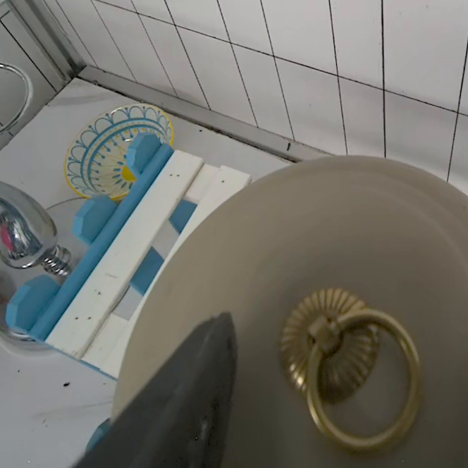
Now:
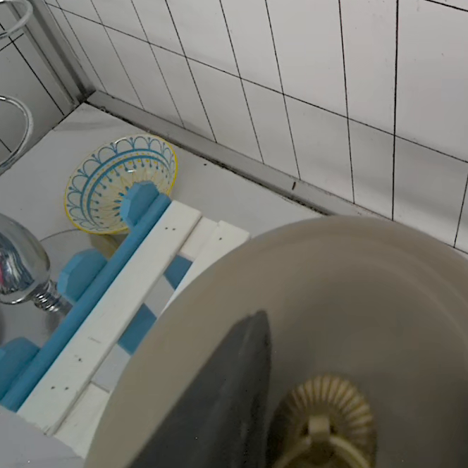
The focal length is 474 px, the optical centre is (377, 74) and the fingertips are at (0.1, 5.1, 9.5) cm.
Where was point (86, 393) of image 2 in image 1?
[108, 322]
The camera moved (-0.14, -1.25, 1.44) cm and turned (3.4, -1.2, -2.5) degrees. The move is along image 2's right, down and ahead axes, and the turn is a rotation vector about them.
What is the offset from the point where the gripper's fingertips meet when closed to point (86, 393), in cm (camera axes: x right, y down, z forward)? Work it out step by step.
In image 1: (108, 322)
Lens distortion: small
With the camera's turn undone = (108, 322) rotated by (-3.4, 1.2, 2.5) degrees = (101, 344)
Disparity in y = 344 - 393 = -49 px
Pixels from centre = 344 - 74 = 270 px
Depth = (focal length · move down - pixels from centre · move ahead) / disparity = (474 · (-1.25) - 270 · 1.44) / (-49) = (-592.5 - 388.8) / (-49) = -981.3 / (-49) = 20.0 cm
Right of the camera ≈ -12.3 cm
Down from the camera ≈ 12.6 cm
Offset = (right, down, depth) - fingertips = (-12.3, 12.6, 20.0) - (0.1, 5.1, 9.5) = (-12.4, 7.5, 10.5) cm
Between the fingers? no
